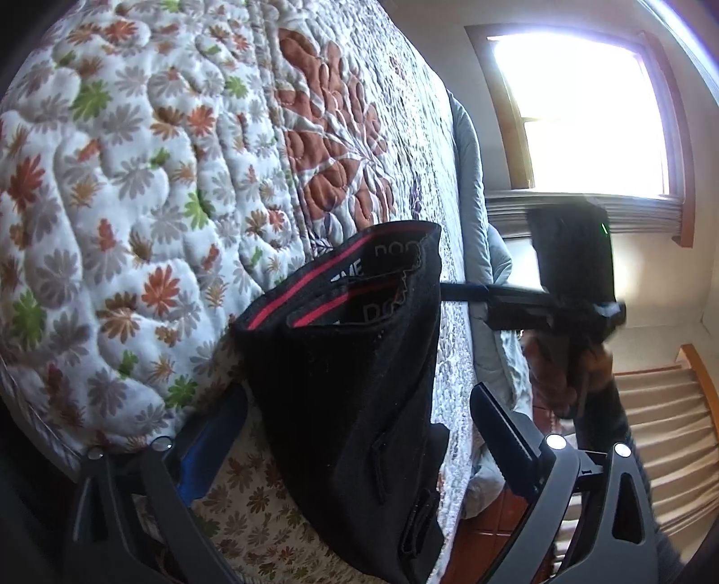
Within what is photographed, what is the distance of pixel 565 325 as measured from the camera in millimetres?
185

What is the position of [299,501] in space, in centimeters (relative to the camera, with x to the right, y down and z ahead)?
(-3.1, 10.1, 11.4)

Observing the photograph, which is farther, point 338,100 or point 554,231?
point 554,231

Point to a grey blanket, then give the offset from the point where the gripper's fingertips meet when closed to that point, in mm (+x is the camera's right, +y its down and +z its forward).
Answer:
(472, 148), offset (563, -818, 997)

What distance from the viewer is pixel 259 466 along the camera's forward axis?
10.0 centimetres

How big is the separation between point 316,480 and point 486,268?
1.15 meters

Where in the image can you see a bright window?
(580, 112)

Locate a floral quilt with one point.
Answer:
[135,179]

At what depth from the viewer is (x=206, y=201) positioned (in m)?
0.08

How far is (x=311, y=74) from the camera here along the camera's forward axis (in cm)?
12.9

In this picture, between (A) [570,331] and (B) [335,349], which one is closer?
(B) [335,349]

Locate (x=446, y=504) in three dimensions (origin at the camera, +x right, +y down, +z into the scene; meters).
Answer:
(0.221, 0.508, 0.544)

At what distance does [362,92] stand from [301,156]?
0.422 feet

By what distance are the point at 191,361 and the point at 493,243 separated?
152.6cm

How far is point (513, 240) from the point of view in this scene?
1836mm

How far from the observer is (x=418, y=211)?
38.0 centimetres

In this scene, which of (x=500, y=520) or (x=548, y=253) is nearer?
(x=548, y=253)

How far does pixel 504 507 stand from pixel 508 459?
1516mm

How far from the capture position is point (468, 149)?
1132 millimetres

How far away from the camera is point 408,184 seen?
1.056ft
